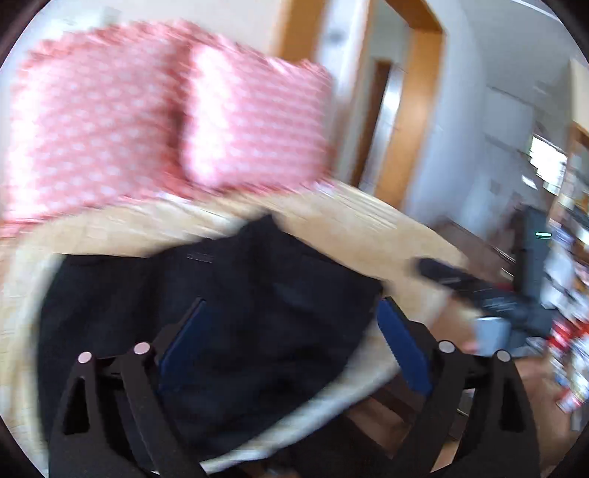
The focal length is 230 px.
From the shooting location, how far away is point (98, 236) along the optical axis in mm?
268

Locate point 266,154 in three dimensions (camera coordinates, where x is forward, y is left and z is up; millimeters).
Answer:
(501, 64, 194)

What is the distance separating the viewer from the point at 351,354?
0.618 feet

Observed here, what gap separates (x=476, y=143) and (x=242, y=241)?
10.836 feet

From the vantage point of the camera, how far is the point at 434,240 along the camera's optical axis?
1.661 ft

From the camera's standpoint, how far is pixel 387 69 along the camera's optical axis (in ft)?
6.548

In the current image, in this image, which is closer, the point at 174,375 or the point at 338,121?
the point at 174,375

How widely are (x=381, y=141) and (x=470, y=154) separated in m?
1.667

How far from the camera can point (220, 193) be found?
18.62 inches

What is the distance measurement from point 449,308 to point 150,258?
0.418 meters

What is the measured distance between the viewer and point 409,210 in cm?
178.7

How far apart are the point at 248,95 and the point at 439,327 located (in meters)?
0.561

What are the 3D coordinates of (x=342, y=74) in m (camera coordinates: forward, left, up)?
(0.685, -0.181, 0.620)

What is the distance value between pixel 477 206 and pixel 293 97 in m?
3.830

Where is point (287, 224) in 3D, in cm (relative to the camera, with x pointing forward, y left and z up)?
(41.7, 1.2, 2.7)

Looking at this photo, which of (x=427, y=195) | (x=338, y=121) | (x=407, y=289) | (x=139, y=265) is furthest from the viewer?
(x=427, y=195)

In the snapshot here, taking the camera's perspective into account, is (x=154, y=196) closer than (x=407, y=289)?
No

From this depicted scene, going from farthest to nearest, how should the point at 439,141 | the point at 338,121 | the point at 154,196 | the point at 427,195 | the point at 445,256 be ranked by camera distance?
the point at 427,195
the point at 439,141
the point at 338,121
the point at 445,256
the point at 154,196

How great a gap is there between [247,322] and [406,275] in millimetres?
274

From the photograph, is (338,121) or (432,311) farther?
(338,121)

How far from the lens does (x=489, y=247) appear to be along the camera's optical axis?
2.887 metres

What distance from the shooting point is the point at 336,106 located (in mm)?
752

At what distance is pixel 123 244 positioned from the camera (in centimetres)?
27.0
